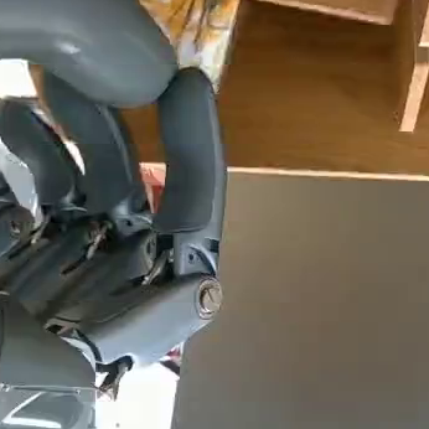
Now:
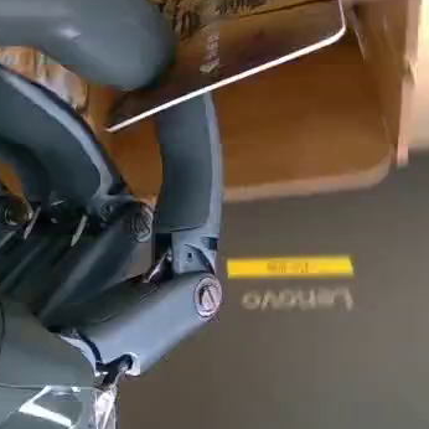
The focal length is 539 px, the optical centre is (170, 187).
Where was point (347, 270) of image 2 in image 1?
out of view
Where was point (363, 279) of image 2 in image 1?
out of view
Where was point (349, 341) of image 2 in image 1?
out of view
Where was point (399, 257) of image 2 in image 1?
out of view
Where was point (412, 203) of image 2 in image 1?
out of view
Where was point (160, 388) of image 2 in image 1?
[412, 348]
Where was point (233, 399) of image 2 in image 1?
out of view
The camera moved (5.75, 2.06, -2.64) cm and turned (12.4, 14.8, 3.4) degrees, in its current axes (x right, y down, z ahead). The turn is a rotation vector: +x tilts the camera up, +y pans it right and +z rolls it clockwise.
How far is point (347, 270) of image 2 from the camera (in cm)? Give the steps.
Same point in image 1: out of view, so can't triangulate
Estimated depth ≈ 32.3 cm
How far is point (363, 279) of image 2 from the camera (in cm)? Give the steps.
Same point in image 1: out of view, so can't triangulate
Estimated depth ≈ 31.8 cm
